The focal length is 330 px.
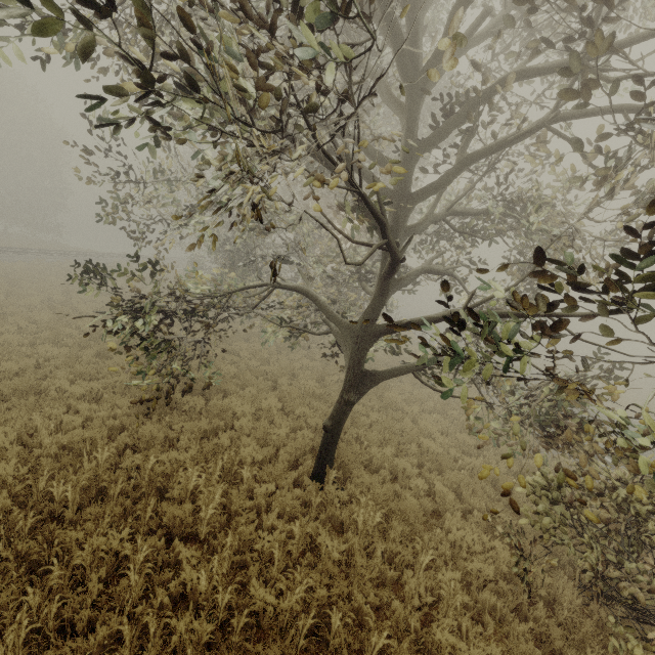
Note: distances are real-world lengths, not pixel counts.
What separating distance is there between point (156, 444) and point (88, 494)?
158 centimetres

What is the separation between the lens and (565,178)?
525 cm

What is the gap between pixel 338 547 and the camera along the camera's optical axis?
5359 millimetres

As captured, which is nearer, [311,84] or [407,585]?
[311,84]

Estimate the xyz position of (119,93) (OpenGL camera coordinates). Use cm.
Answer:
(-147, 165, -231)

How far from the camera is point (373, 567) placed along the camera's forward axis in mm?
5129

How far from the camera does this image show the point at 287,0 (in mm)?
2387

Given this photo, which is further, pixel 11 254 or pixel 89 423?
pixel 11 254

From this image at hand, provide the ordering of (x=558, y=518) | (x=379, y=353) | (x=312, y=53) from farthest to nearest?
(x=379, y=353) > (x=558, y=518) > (x=312, y=53)

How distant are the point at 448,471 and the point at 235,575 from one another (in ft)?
19.2

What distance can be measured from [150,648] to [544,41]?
8.78 metres

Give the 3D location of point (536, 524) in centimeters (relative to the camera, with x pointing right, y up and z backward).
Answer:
(335, -315, -523)

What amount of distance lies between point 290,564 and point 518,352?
15.4 ft

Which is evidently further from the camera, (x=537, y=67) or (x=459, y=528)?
(x=459, y=528)

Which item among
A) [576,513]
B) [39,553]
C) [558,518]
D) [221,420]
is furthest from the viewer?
[221,420]

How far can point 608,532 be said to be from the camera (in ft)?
17.7

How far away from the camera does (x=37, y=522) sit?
4.77 metres

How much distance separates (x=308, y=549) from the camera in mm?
5707

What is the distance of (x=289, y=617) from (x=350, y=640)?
84 cm

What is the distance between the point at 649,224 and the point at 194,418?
9103mm

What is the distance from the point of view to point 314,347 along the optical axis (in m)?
17.8

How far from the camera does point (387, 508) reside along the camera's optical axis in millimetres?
6328

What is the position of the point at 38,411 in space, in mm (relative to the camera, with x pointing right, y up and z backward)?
(-6531, -1907, -7398)
